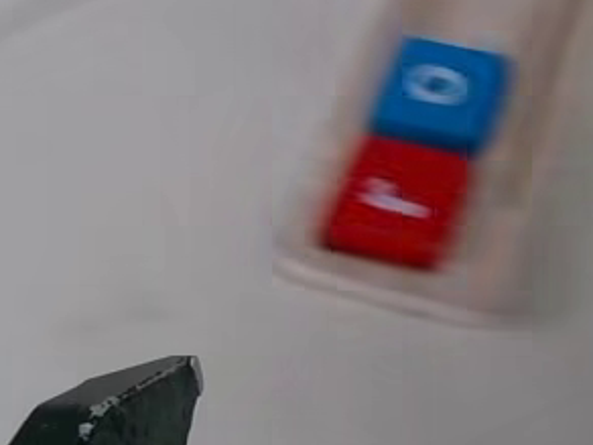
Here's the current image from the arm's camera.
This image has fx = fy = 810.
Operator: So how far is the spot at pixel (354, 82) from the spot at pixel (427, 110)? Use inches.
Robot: Best guess: 1.1 in.
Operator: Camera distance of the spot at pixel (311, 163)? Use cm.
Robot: The camera is 21.8 cm from the spot at pixel (311, 163).
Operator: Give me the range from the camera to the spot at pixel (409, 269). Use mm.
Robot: The spot at pixel (409, 269) sits about 196 mm away.
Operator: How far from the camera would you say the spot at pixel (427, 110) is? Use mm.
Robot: 215 mm.
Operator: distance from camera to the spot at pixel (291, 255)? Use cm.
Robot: It's roughly 20.3 cm from the lens.
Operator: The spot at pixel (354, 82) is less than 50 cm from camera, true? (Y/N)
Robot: Y.
